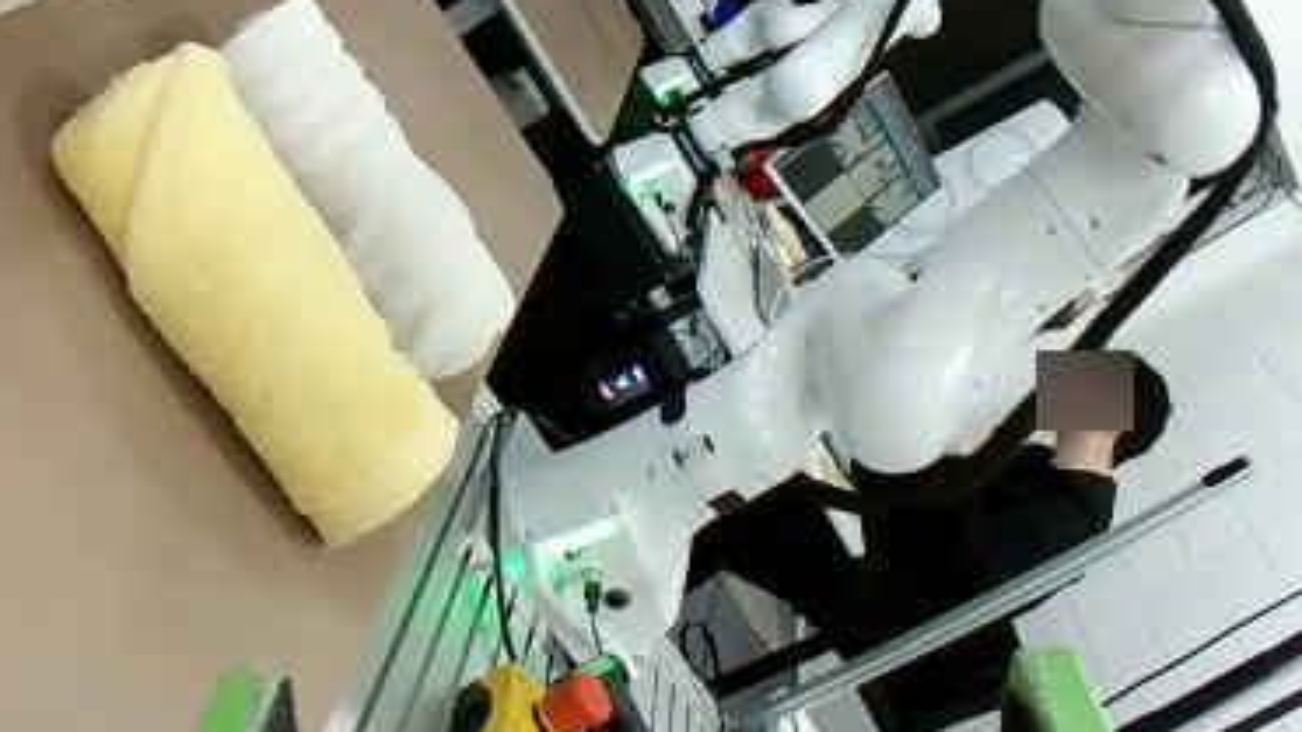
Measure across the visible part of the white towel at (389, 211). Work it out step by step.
Actual size ≈ 20.9 cm
Edges: (264, 14), (482, 356)
Size in the image = √((482 − 264)² + (356 − 14)²) = 406 px
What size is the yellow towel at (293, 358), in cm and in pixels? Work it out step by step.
Actual size ≈ 21.2 cm
Edges: (116, 83), (394, 516)
Size in the image = √((394 − 116)² + (516 − 83)²) = 515 px
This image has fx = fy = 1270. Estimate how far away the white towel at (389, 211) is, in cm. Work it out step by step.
Depth = focal length × actual size / size in the image = 1270 × 20.9 / 406 = 65.4 cm
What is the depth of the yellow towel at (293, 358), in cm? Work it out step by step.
Depth = focal length × actual size / size in the image = 1270 × 21.2 / 515 = 52.3 cm
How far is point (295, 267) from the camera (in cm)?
50.4
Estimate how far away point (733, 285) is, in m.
2.430
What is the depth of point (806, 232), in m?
3.457
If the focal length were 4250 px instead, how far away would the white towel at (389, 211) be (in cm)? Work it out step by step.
Depth = focal length × actual size / size in the image = 4250 × 20.9 / 406 = 218.8 cm
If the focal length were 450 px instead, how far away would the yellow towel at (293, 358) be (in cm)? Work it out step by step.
Depth = focal length × actual size / size in the image = 450 × 21.2 / 515 = 18.5 cm
